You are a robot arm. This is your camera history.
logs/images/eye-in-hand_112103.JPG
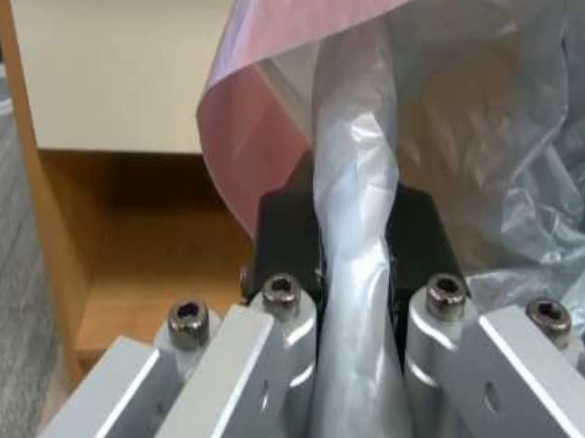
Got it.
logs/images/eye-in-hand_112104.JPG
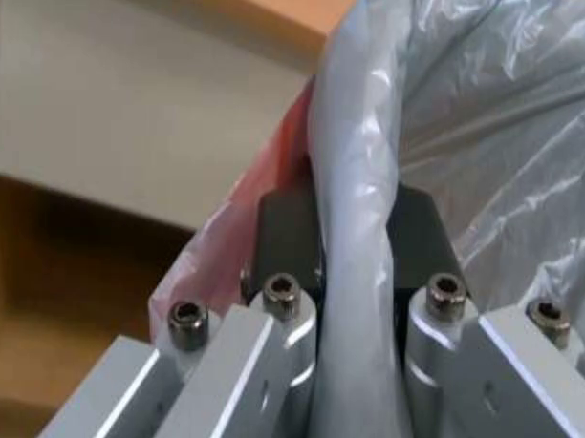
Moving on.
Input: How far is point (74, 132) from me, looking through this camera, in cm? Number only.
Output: 34.6
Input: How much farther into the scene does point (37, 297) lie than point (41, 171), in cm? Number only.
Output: 19.4
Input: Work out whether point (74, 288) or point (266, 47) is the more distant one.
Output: point (74, 288)
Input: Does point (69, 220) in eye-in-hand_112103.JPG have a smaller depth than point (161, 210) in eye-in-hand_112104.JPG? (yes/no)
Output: No.
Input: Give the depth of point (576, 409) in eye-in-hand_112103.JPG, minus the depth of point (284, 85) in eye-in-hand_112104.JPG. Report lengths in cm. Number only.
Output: -28.0
